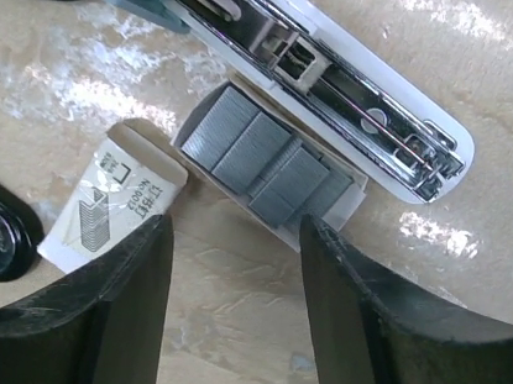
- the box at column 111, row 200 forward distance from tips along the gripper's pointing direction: 0.6 in
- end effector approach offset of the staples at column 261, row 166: 0.7 in
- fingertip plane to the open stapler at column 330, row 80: 1.0 in
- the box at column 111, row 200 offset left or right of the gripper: Left by 1.6 in
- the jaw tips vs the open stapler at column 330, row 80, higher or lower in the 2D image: Lower
